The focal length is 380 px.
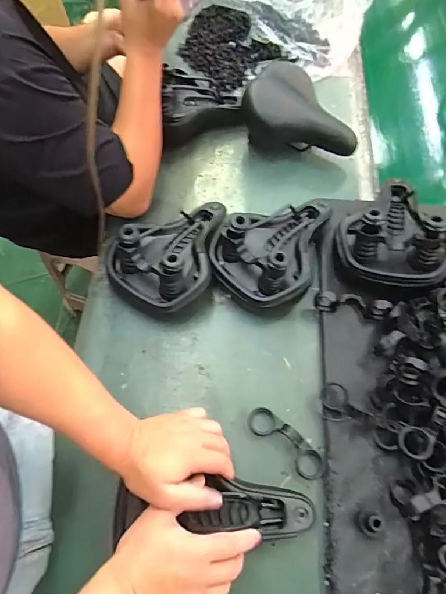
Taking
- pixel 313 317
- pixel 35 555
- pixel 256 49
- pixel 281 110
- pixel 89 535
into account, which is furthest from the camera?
pixel 256 49

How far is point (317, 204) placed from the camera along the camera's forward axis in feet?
2.239

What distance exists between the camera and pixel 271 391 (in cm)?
60.1

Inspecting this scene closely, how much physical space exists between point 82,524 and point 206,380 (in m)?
0.266

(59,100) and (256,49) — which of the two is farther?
(256,49)

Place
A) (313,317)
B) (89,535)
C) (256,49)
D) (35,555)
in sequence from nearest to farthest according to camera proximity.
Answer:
(35,555)
(89,535)
(313,317)
(256,49)

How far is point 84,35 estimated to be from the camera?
0.842m

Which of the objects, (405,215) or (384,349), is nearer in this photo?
(384,349)

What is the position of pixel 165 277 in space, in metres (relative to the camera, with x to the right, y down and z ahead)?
(-0.088, -0.030, 0.580)

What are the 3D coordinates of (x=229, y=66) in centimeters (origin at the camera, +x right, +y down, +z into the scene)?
(1.6, -58.6, 96.3)

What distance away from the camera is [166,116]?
0.807 meters

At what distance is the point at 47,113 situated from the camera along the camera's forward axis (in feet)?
1.739

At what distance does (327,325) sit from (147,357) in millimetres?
303

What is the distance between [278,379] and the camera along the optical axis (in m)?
0.609

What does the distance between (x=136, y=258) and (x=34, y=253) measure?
0.726 metres

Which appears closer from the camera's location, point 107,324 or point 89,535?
point 89,535

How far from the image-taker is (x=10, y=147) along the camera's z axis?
543 mm

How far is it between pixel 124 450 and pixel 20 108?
0.461 m

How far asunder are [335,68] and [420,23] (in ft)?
4.261

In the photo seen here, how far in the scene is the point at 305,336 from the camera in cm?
63.6

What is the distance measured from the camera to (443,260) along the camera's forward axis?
0.583 meters

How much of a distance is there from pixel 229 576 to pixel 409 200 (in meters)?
0.621

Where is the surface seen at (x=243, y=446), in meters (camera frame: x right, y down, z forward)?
(0.030, 0.222, 0.563)
